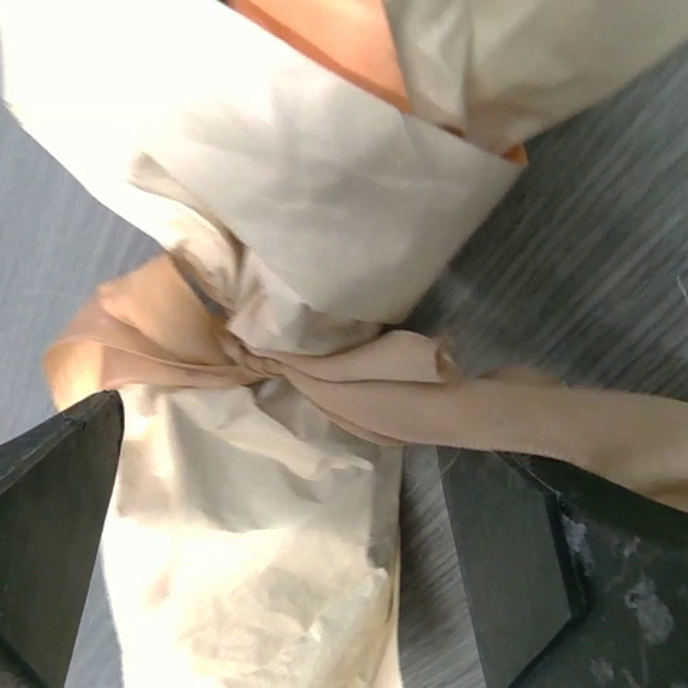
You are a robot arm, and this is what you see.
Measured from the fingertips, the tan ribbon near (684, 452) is 8.6 cm away.
